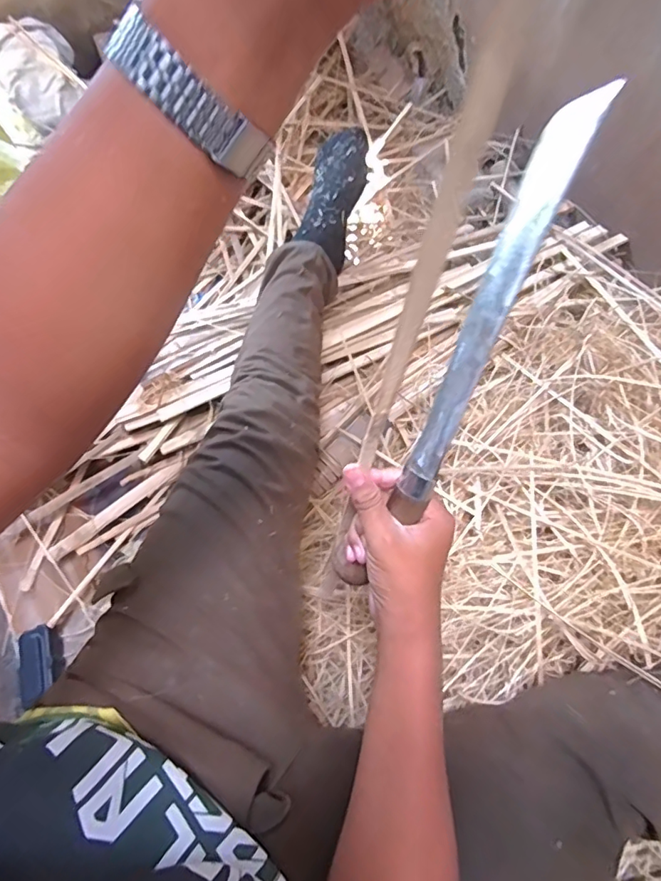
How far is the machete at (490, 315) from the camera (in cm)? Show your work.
Edges: (593, 91), (394, 520)
Real size ≈ 34.2 cm
Apparent size = √((593 − 394)² + (520 − 91)²) = 473 px
Focal length ≈ 510 px
Distance from the camera = focal length × real size / apparent size = 510 × 34.2 / 473 = 36.9 cm
